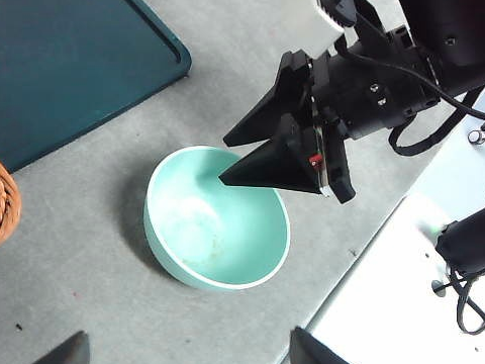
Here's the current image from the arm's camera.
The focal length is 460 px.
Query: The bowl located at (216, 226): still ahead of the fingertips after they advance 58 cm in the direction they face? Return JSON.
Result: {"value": false}
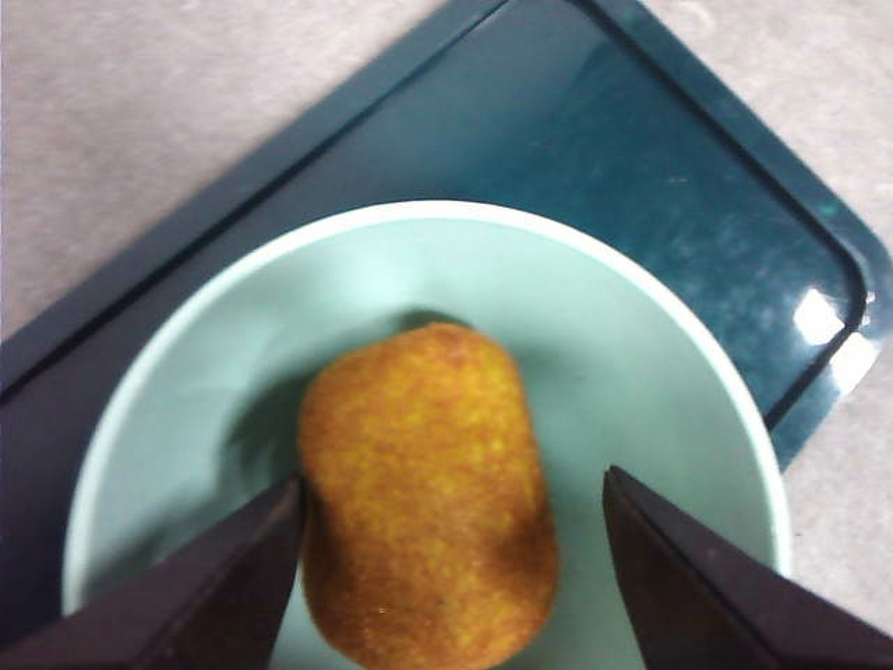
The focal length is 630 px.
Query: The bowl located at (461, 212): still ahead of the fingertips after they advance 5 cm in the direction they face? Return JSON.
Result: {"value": false}
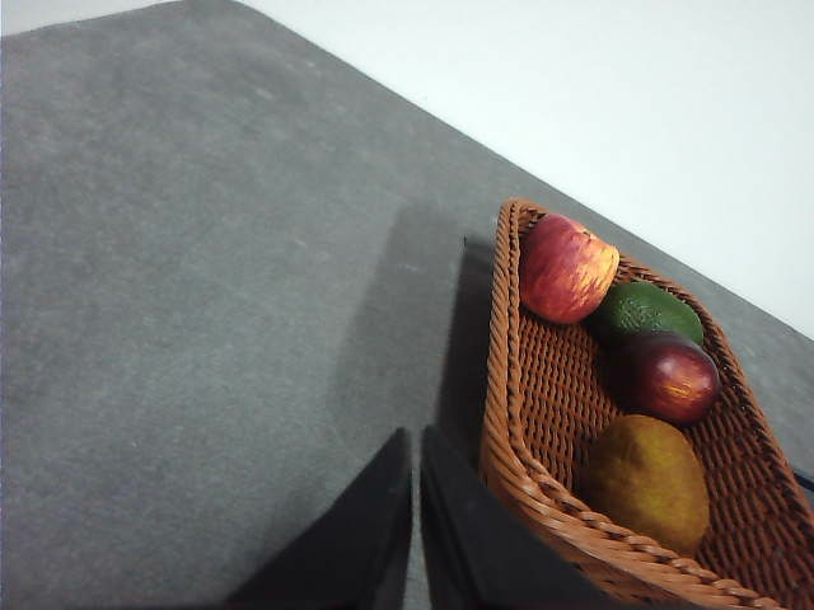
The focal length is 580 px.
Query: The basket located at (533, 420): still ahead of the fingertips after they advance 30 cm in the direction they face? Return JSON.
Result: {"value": false}
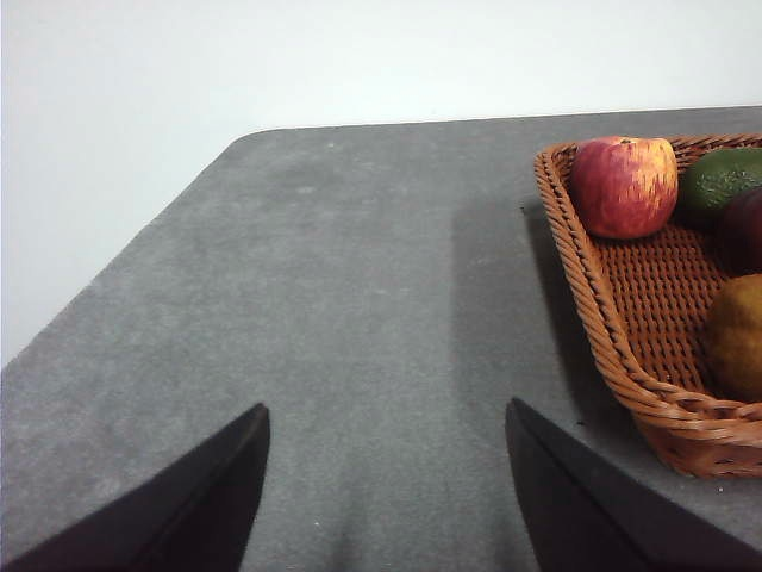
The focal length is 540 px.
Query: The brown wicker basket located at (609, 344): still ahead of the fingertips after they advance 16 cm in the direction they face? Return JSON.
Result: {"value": false}
